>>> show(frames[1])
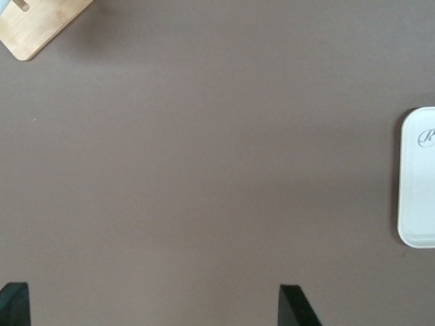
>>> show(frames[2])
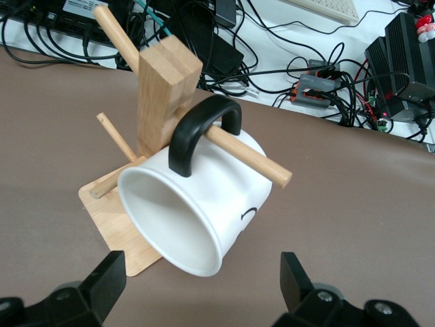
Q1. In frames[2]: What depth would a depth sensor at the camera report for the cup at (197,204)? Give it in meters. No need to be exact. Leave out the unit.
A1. 0.16

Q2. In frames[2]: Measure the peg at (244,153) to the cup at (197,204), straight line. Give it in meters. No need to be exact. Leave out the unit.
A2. 0.04

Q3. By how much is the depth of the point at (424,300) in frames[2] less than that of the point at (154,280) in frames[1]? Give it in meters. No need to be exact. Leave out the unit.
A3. 0.18

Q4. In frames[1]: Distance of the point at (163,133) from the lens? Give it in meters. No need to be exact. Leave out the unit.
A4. 0.66

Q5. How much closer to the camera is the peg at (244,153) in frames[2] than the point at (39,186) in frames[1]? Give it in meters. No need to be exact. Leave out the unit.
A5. 0.52

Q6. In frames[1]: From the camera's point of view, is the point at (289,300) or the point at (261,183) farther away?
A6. point at (261,183)

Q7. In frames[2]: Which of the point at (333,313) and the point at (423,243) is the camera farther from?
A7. point at (423,243)

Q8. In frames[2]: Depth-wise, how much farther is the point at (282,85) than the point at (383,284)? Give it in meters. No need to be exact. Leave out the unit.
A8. 0.14

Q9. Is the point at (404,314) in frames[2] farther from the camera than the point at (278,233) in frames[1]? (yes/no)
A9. No

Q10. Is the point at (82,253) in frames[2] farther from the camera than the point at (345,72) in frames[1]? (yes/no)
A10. No

